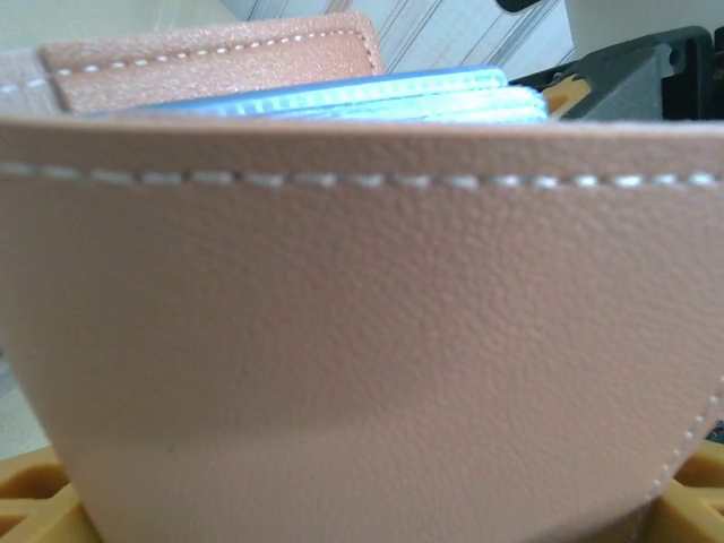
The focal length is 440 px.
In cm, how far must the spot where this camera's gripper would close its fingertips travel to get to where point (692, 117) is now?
10.0

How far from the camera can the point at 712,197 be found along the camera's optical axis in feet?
0.137

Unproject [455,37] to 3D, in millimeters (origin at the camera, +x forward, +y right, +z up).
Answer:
(594, 133, 313)

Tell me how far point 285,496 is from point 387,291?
31 millimetres

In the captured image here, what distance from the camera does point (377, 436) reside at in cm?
5.3

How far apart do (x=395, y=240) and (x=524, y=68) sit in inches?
24.78

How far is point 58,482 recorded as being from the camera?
72mm

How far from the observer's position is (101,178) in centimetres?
3.9

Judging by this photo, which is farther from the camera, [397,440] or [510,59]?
[510,59]

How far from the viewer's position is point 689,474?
70 millimetres

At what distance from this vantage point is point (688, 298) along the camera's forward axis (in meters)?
0.046

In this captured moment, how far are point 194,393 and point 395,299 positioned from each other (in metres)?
0.024

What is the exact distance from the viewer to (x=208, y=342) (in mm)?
46

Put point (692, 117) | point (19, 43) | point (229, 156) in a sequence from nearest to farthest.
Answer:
point (229, 156) < point (692, 117) < point (19, 43)

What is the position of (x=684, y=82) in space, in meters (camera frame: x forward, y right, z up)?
(0.094, 0.071, 0.040)

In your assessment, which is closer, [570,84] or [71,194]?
[71,194]

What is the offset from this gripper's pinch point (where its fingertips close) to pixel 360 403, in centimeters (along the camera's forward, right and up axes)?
(-4.3, 0.0, 1.9)

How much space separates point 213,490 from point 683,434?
6.1cm

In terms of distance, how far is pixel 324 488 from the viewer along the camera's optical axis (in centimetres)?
5.5

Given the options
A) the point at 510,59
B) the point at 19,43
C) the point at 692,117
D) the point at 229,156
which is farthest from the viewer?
the point at 510,59

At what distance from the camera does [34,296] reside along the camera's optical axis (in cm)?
4.4

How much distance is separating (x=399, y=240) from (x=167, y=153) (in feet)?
0.076

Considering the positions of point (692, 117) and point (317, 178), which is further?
point (692, 117)

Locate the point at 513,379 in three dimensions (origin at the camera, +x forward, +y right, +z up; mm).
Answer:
(50, 18, -13)

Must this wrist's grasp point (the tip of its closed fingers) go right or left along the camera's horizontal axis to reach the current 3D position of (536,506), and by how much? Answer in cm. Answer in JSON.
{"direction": "right", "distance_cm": 2.3}

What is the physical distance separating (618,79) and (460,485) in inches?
3.20

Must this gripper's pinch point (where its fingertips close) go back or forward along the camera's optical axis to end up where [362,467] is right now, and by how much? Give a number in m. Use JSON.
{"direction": "back", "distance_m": 0.039}
